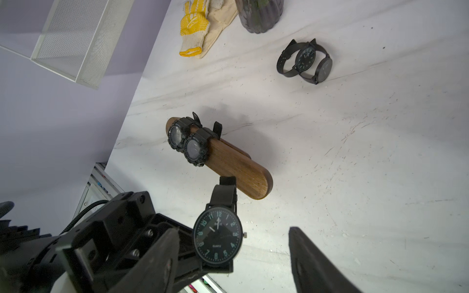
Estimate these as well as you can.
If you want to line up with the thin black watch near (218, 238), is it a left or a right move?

left

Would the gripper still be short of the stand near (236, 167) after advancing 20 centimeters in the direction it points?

Nope

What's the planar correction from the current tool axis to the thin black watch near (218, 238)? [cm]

left 1.1 / down 3.4

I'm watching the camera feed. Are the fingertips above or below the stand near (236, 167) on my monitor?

Below

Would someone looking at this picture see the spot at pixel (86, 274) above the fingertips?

Nope

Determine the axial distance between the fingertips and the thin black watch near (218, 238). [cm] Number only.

2.3

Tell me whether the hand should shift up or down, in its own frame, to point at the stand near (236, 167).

down

